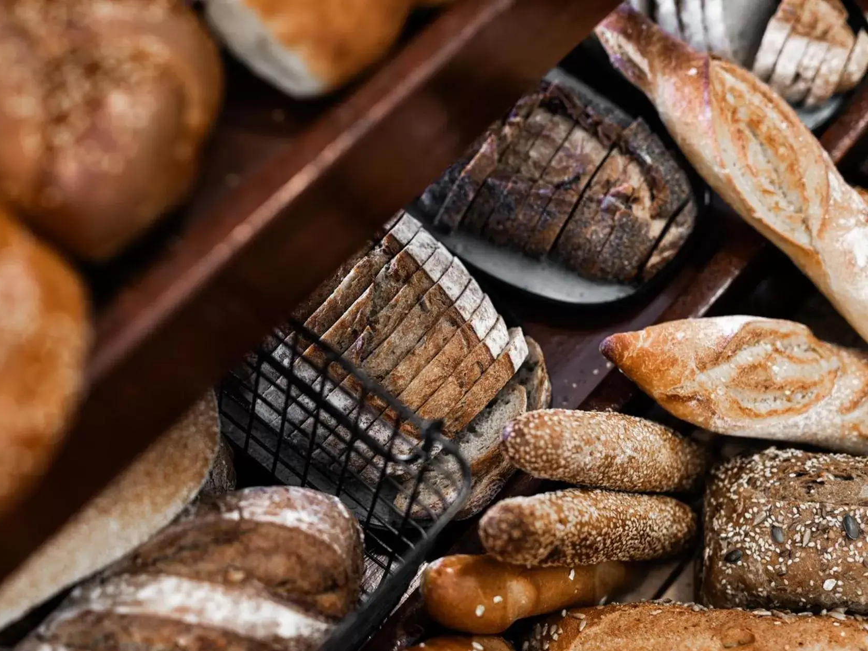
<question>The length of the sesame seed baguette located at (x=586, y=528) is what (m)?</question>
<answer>Probably 0.169 m.</answer>
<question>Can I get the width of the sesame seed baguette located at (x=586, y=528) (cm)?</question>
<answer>Somewhere near 5.5 cm.</answer>
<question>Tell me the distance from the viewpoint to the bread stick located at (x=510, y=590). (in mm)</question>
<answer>It's roughly 1141 mm from the lens.</answer>
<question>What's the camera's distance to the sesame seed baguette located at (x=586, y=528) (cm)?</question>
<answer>It's roughly 113.4 cm from the lens.</answer>
